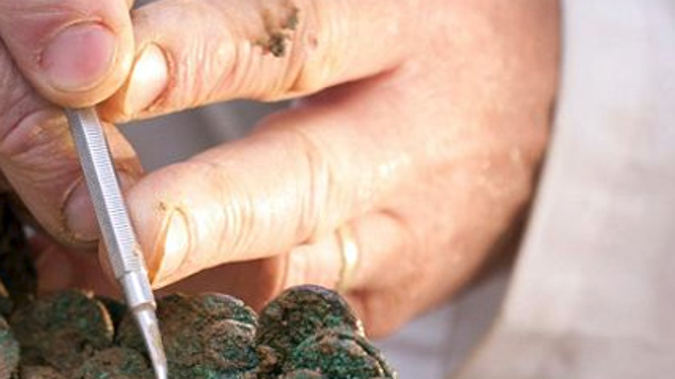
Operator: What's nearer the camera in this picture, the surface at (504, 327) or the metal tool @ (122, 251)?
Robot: the metal tool @ (122, 251)
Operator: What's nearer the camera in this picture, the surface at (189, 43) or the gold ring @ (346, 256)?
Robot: the surface at (189, 43)
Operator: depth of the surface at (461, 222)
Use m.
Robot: ~0.549 m
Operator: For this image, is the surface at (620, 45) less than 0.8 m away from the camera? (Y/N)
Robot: Y
